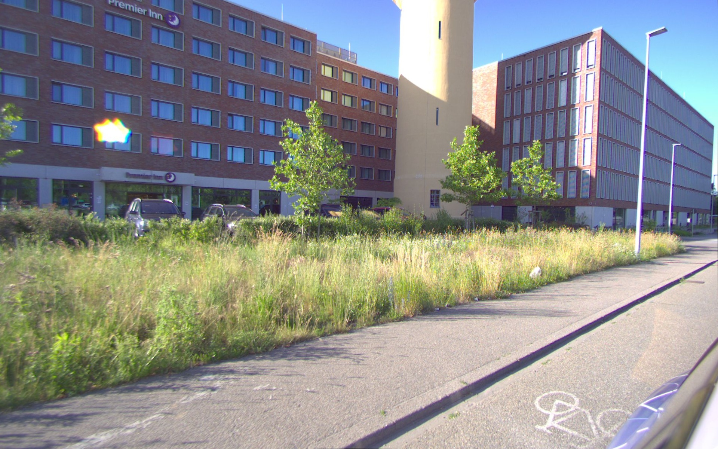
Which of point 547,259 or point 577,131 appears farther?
point 577,131

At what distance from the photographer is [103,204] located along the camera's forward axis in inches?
1163

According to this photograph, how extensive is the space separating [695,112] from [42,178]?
92.8 meters

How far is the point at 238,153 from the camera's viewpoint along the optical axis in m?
36.5

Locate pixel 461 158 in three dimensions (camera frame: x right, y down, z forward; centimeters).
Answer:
(600, -334, 2081)

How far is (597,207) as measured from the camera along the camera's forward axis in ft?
130

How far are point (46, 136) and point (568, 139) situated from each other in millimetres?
49212

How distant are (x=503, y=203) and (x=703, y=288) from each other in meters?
41.2

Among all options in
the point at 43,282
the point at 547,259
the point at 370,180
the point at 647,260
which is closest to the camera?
the point at 43,282

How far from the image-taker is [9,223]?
8.92 metres

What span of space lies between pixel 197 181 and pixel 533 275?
31432 mm

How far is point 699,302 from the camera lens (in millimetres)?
7166

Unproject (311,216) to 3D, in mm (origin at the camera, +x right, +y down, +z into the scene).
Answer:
(-1701, -165, 14866)

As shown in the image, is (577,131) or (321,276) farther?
(577,131)

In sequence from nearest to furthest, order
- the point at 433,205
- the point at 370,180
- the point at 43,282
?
the point at 43,282 → the point at 433,205 → the point at 370,180

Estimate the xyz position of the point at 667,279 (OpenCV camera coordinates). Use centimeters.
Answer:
(833, 151, 986)

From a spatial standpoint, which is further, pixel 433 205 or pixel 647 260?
pixel 433 205

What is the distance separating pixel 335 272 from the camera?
6.40 m

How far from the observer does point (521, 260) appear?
995 cm

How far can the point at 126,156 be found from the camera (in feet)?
99.7

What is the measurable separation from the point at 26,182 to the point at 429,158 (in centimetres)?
3434

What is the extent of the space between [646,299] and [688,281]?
3.86m

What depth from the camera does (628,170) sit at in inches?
1782
